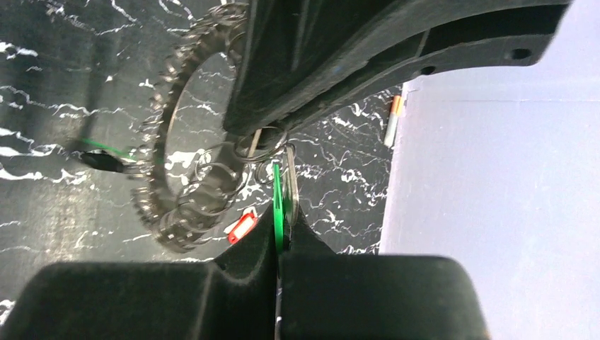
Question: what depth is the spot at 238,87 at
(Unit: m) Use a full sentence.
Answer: The distance from the camera to the spot at 238,87 is 0.123 m.

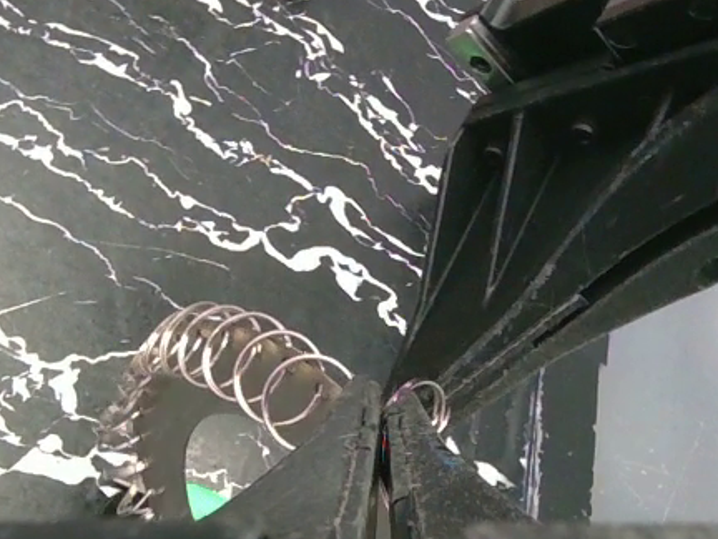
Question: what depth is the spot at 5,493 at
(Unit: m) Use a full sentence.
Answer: The distance from the camera to the spot at 5,493 is 0.273 m.

